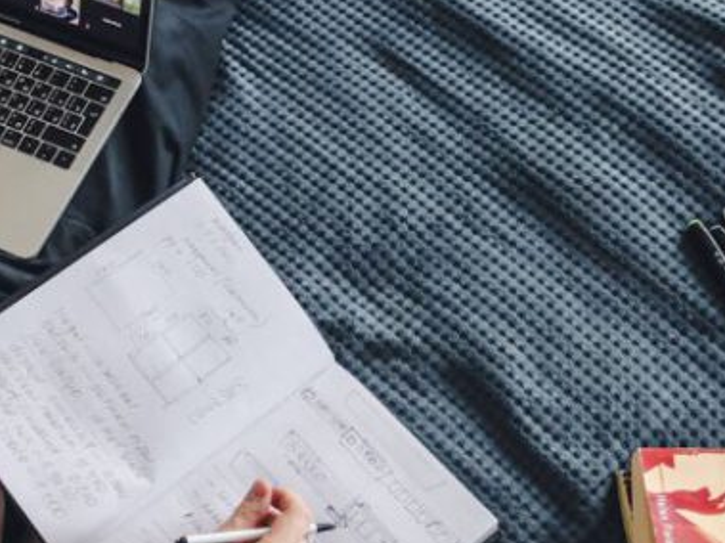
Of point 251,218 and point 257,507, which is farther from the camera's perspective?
point 251,218

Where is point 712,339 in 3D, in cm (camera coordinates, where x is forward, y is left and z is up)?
(101, -29, -6)

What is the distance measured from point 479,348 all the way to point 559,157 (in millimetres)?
207

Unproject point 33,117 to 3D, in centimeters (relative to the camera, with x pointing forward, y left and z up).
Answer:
(99, 28, 13)

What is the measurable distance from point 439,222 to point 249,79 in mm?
239

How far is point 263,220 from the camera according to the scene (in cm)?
105

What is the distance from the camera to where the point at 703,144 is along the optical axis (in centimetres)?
108

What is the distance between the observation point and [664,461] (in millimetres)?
909

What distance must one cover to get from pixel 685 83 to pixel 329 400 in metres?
0.47

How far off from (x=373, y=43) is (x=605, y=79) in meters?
0.22

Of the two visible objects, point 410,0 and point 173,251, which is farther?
point 410,0

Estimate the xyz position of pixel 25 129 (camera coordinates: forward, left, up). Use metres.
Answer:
(0.98, 0.29, 0.12)

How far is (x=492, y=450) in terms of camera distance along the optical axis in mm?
961

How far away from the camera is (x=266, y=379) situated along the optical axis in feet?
3.07

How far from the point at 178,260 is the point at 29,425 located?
18cm

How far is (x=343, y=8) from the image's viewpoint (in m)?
1.15

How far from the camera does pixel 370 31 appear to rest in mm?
1143

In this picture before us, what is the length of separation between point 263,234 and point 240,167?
7 centimetres

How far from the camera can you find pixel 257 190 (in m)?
1.06

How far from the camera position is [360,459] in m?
0.91
